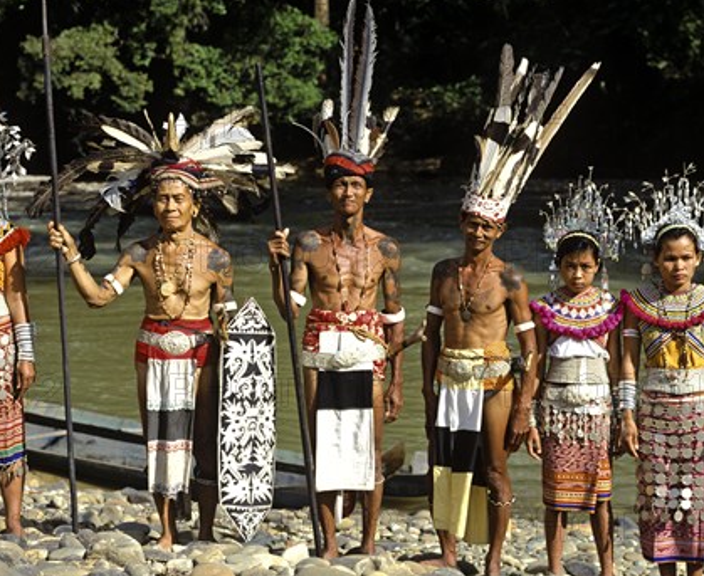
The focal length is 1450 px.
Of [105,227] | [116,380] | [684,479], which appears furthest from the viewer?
[105,227]

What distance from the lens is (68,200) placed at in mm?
32655

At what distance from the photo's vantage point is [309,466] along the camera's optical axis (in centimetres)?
641

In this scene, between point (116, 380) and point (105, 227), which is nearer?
point (116, 380)

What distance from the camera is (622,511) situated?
388 inches

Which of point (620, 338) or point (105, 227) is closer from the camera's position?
point (620, 338)

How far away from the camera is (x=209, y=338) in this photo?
6.52 meters

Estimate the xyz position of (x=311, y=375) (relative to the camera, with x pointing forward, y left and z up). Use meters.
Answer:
(6.55, 0.18, -0.39)

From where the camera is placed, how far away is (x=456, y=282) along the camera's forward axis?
639 cm

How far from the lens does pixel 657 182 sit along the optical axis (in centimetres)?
3510

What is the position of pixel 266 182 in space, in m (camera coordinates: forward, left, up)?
(6.91, 0.41, 0.50)

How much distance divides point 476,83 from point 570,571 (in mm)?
29337

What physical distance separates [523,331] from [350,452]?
95cm

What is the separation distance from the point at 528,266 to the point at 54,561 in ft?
58.3

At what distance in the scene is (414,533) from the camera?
28.0 feet

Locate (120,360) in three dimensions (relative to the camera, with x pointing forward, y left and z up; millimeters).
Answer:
(15256, 2434, -758)

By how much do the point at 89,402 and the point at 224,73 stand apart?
1847cm

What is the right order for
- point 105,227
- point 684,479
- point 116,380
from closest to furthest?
point 684,479, point 116,380, point 105,227

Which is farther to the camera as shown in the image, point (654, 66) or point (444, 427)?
point (654, 66)

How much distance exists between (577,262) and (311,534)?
7.60ft

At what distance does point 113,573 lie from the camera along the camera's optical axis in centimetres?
563

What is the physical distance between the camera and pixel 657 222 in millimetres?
6525

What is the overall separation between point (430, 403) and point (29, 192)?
28.7m
